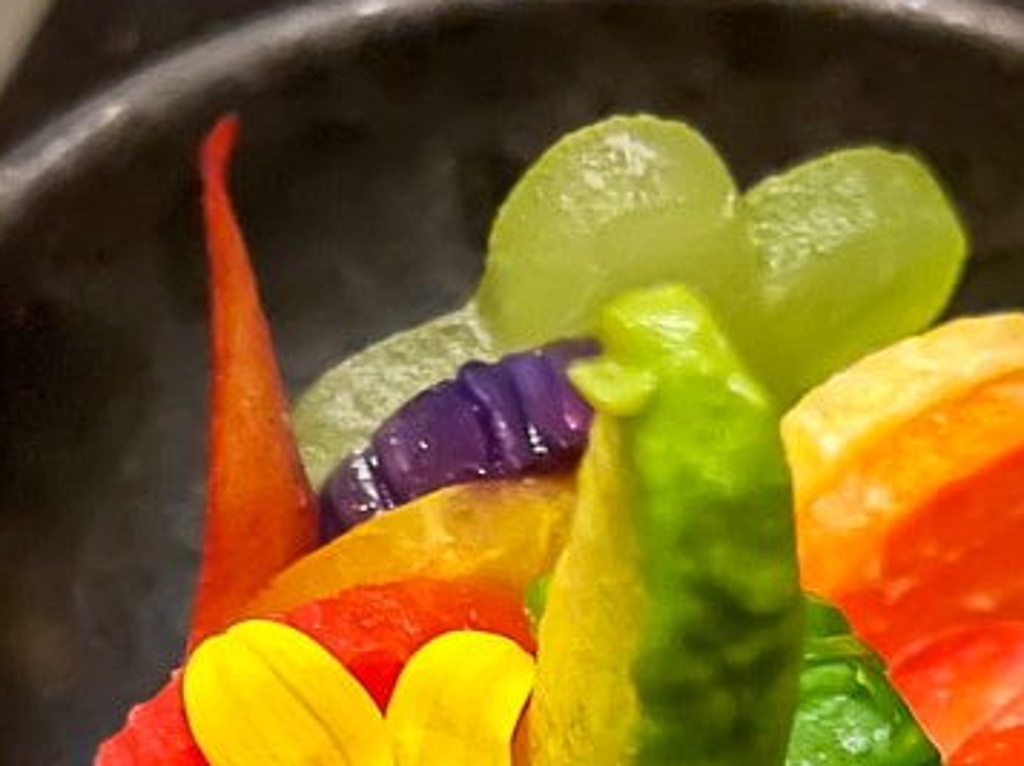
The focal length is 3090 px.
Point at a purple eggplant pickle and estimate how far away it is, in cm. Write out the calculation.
Pixel: (468, 434)
Opposite edges: (319, 503), (595, 351)
Apparent span = √((595 - 319)² + (503 - 351)²) = 315 px
True span ≈ 2.3 cm
Depth = focal length · true span / apparent span = 3090 · 2.3 / 315 = 22.6 cm
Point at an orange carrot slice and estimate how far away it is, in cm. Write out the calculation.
Pixel: (239, 423)
Opposite edges: (228, 121), (248, 603)
Apparent span = √((248 - 228)² + (603 - 121)²) = 482 px
True span ≈ 3.6 cm
Depth = focal length · true span / apparent span = 3090 · 3.6 / 482 = 23.1 cm
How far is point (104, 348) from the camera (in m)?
0.242
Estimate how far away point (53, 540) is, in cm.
24.0
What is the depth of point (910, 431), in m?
0.226
